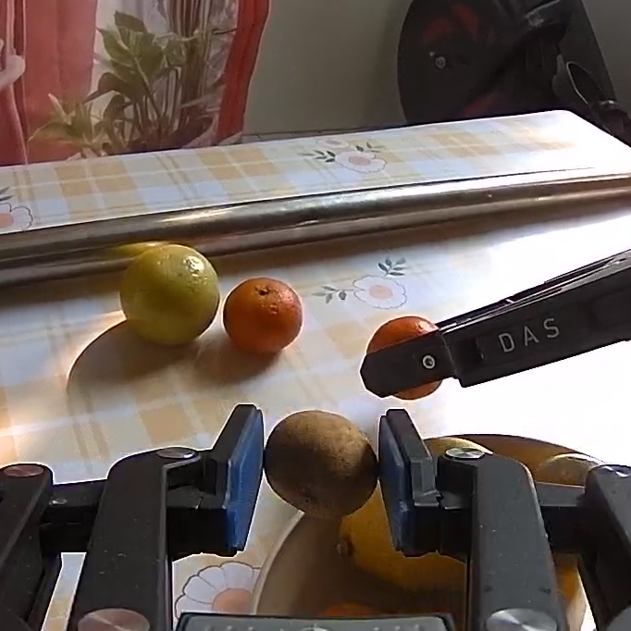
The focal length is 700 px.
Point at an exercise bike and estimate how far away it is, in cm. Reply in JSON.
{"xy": [496, 31], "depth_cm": 127.9}
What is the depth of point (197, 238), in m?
0.37
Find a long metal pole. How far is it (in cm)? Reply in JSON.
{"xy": [54, 253], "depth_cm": 33.5}
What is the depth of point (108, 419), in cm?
28.1
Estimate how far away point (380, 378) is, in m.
0.26
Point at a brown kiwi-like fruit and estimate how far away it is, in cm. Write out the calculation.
Pixel: (316, 457)
Edges: (284, 499), (356, 427)
Size in the image = sqrt((356 - 284)^2 + (499 - 427)^2) = 102 px
Actual size ≈ 2.1 cm
Depth = focal length * actual size / size in the image = 700 * 2.1 / 102 = 14.4 cm
